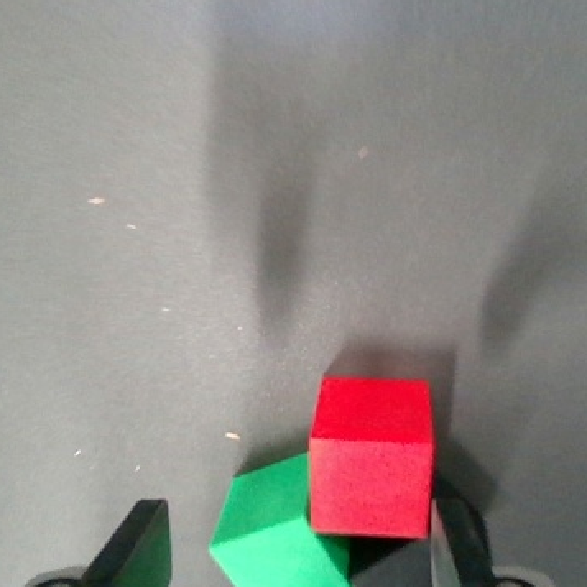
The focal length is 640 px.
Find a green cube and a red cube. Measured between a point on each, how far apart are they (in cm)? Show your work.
Green cube: pixel (285, 569), depth: about 18.0 cm
Red cube: pixel (374, 425), depth: about 17.3 cm
Gap across the image: about 4.9 cm
Depth gap = 18.0 - 17.3 = 0.7 cm
Straight-line distance = sqrt(gap across the image^2 + depth gap^2) = sqrt(4.9^2 + 0.7^2) = 4.9 cm
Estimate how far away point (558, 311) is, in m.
0.191
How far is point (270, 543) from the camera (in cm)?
17.8
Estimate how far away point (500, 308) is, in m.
0.192
